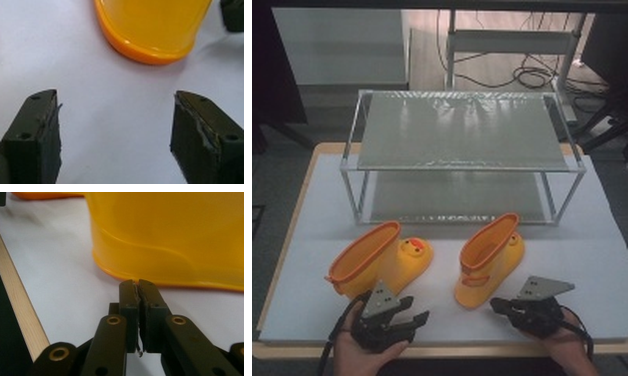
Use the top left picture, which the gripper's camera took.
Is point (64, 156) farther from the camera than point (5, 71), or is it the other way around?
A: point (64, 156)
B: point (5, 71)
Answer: B
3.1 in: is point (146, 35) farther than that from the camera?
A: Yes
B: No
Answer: A
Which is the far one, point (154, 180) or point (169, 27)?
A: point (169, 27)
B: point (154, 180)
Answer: A
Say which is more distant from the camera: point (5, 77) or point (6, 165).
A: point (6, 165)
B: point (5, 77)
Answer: B
